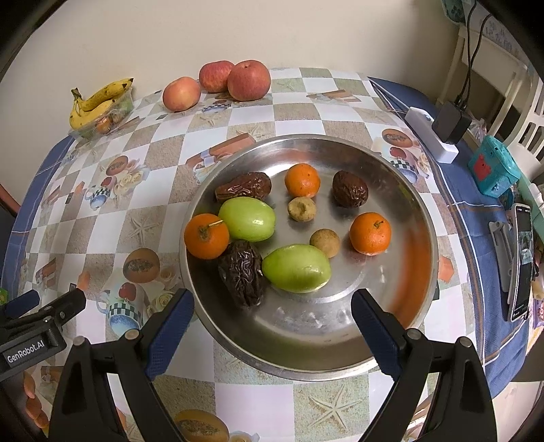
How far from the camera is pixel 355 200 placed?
0.605ft

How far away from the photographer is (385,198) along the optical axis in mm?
199

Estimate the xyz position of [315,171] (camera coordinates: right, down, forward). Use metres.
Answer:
(0.043, -0.061, 0.195)

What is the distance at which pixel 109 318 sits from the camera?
0.162m

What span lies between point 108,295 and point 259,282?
0.578ft

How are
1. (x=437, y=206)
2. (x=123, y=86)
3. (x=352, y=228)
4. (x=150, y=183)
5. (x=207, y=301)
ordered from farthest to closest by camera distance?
(x=123, y=86) → (x=150, y=183) → (x=437, y=206) → (x=352, y=228) → (x=207, y=301)

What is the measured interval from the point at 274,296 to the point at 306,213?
0.258 feet

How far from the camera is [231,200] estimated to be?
0.176m

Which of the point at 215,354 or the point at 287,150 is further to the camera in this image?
the point at 287,150

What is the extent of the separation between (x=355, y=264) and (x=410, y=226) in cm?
7.1

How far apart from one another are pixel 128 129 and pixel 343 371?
497 millimetres

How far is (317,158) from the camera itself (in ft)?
0.724

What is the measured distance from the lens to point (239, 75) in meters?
0.262

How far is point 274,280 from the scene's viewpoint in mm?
157

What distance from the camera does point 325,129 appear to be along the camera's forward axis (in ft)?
0.822

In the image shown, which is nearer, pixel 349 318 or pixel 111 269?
pixel 349 318

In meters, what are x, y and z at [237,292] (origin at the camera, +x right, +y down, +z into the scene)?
(-0.026, 0.045, 0.155)
